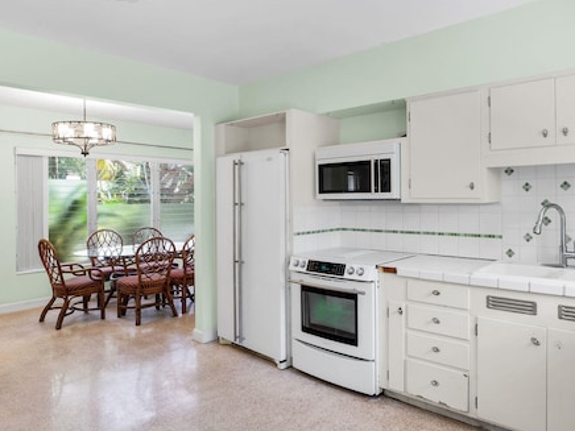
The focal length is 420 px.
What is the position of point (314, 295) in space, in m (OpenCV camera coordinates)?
(0.21, 0.59, 3.10)

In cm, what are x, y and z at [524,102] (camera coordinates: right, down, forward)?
(136, -65, 223)

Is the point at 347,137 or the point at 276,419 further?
the point at 347,137

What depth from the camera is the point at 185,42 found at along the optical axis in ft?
10.1

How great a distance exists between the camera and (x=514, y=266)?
250 cm

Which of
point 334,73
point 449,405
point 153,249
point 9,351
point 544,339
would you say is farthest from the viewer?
point 153,249

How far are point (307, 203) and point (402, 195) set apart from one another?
2.77 feet

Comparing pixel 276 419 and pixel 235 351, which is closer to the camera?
pixel 276 419

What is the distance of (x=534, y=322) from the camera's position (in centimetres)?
202

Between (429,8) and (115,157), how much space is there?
16.6 feet

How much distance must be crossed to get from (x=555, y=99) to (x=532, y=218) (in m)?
0.76

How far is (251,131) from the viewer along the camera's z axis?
415 cm

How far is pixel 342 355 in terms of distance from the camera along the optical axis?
2.89m

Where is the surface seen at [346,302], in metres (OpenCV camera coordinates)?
(0.41, 0.60, 2.87)

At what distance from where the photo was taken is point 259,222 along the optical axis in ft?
11.4

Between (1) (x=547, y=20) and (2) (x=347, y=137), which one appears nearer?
(1) (x=547, y=20)

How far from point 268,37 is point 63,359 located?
314cm

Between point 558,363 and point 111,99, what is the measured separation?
139 inches

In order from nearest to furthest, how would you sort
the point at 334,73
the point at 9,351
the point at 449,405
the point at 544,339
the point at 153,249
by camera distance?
the point at 544,339
the point at 449,405
the point at 334,73
the point at 9,351
the point at 153,249

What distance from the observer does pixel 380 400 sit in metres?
2.73

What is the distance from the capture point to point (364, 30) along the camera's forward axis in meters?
2.77

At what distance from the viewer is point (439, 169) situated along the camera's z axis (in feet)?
8.64

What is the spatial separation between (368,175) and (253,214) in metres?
1.05
